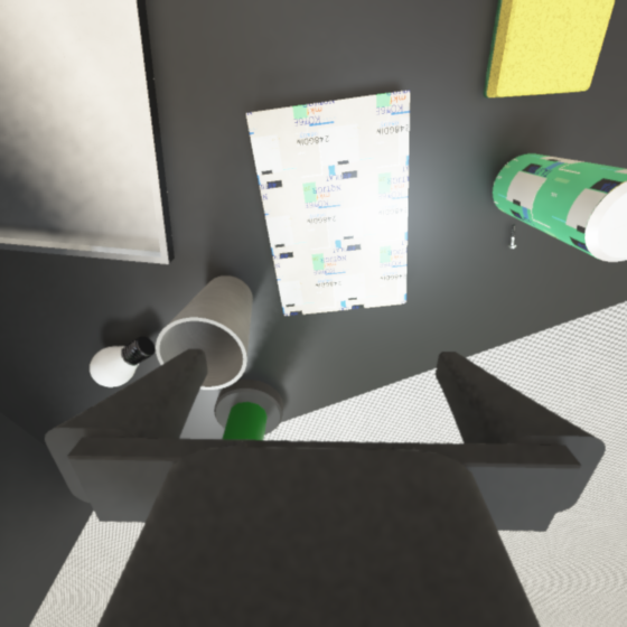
In this image, the depth of the sponge at 545,46 is roughly 0.245 meters.
From where the picture was taken, the bulb at 120,362 is about 0.377 meters away.
The can at 568,202 is at a depth of 0.224 meters.
The camera is separated from the tray at 81,132 by 0.293 meters.
The range from the camera to the bolt at 512,239 is 0.340 meters.
The distance separating the bolt at 512,239 and the sponge at 545,46 is roughly 0.156 meters.
From the viewpoint of this photo, the cup at 217,344 is 0.348 meters away.
